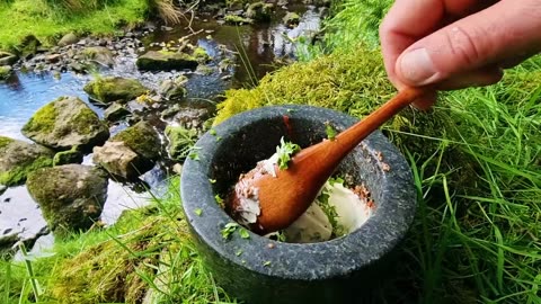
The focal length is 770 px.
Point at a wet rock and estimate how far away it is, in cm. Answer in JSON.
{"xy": [65, 125], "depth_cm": 357.6}
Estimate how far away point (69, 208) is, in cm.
314.1
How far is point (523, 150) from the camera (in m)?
1.995
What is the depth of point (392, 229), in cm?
160.5
